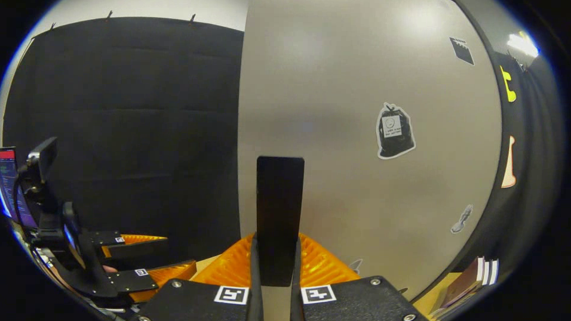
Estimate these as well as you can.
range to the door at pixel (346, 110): 16.7 centimetres
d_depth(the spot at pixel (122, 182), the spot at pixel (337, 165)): 49.0 centimetres
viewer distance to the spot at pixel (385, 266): 15.8 centimetres
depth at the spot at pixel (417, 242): 14.5 centimetres
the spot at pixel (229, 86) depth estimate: 97.5 centimetres
